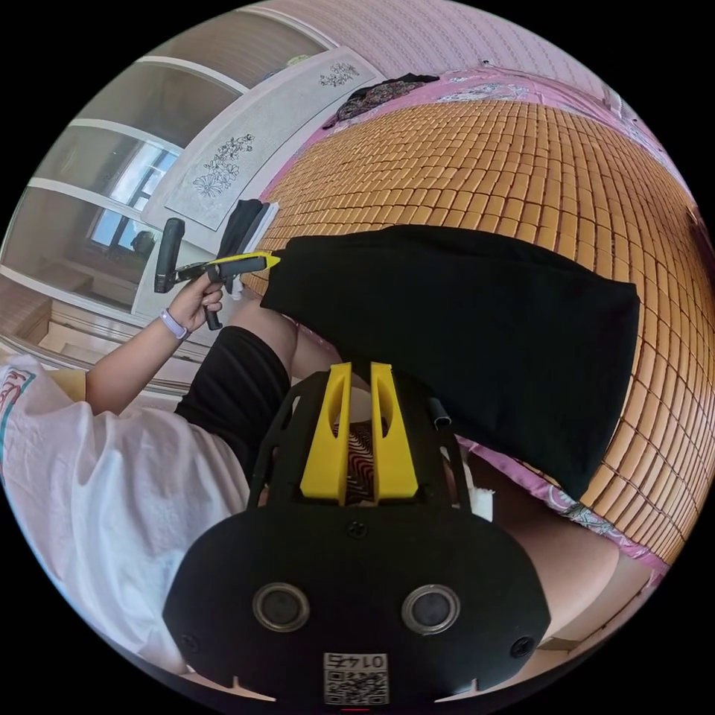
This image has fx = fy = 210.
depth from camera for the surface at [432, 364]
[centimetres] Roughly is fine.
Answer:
Maybe 21 cm.
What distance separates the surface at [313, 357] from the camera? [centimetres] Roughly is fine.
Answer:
The camera is 62 cm from the surface at [313, 357].
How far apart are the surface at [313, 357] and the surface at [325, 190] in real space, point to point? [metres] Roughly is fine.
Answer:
I get 0.51 m.
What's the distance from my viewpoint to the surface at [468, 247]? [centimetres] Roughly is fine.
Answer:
Its depth is about 21 cm.
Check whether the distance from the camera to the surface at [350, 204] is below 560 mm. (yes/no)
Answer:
yes
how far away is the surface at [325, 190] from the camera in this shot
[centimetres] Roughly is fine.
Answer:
Maybe 49 cm.
